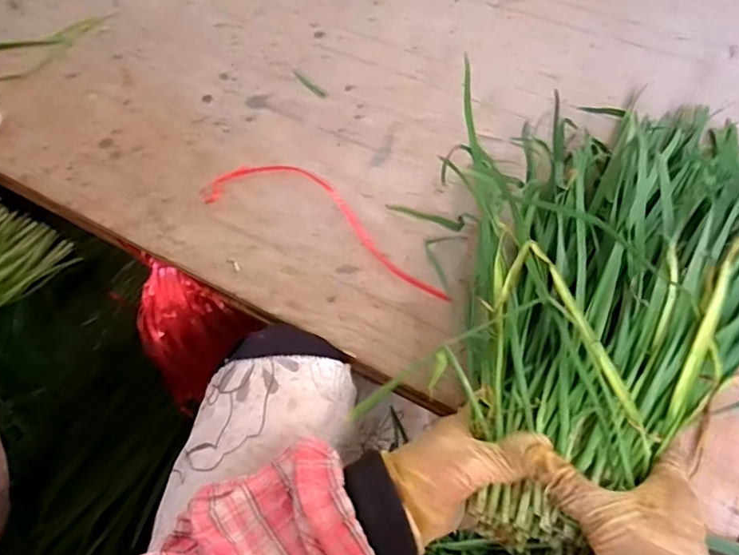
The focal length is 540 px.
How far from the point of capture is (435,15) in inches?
25.53

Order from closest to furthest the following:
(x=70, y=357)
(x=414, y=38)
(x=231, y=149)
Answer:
1. (x=231, y=149)
2. (x=414, y=38)
3. (x=70, y=357)

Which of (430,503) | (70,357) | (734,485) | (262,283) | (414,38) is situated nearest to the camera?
(430,503)

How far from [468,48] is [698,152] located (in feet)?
0.864

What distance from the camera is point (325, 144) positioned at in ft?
1.836

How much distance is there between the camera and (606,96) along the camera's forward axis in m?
0.571

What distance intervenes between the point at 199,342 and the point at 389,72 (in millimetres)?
356

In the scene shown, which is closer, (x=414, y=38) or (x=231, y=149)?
(x=231, y=149)

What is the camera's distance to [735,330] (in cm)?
39.2

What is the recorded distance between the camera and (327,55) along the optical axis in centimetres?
62.8

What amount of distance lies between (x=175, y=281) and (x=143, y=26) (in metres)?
0.366

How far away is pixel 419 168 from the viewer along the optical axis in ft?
1.767

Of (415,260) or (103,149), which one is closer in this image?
(415,260)

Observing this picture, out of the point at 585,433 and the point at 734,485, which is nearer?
the point at 585,433

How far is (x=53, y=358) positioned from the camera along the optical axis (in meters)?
0.746

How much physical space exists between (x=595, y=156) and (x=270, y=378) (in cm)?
36.5

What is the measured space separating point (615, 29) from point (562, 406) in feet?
1.557

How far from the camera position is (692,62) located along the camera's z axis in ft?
1.918

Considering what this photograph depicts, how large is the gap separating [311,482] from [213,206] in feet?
1.033

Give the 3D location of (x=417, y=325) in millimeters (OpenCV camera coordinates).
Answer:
(41, 41, 458)

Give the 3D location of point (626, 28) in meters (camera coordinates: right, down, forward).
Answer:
(0.288, -0.278, 0.615)

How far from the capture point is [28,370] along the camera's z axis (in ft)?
2.400

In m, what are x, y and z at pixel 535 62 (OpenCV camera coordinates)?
(0.183, -0.235, 0.602)
